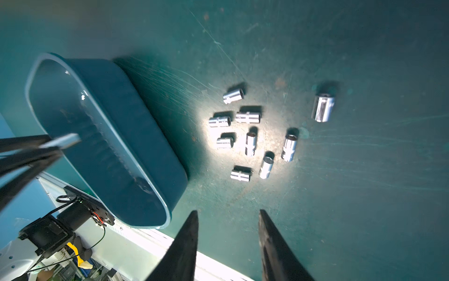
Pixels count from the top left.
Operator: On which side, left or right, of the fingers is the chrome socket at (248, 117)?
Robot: right
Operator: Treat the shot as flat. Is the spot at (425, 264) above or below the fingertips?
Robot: Below.
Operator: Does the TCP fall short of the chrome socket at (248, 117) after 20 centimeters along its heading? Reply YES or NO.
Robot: NO.
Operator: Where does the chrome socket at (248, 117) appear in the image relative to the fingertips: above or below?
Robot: Above.
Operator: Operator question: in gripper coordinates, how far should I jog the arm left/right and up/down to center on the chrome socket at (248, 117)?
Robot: Right by 2.6 centimeters; up by 2.8 centimeters.
